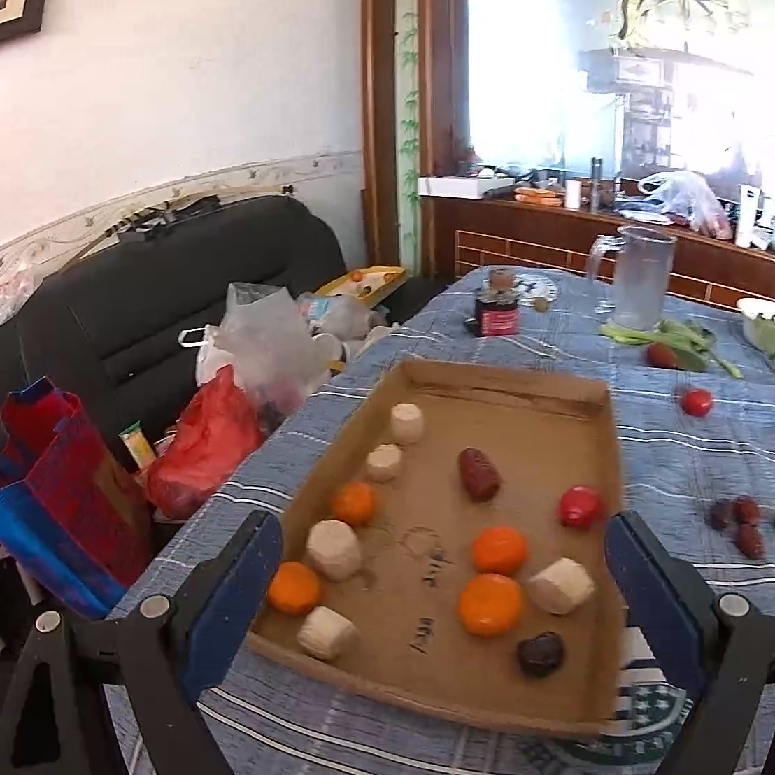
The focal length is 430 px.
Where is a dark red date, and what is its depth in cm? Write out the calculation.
Position in the image: (480, 477)
Edge pixels: (465, 449), (490, 499)
Size in pixels = sqrt((490 - 465)^2 + (499 - 449)^2) = 56 px
Physical size: about 4.1 cm
Distance = focal length * physical size / size in pixels = 430 * 4.1 / 56 = 31.5 cm
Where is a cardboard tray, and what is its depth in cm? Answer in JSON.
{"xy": [545, 429], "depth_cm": 37.2}
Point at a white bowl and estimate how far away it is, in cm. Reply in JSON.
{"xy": [752, 306], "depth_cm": 56.2}
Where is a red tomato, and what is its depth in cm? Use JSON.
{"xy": [697, 404], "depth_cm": 38.6}
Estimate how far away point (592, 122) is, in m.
1.049
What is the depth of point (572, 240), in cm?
104.8
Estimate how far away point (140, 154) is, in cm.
84.7
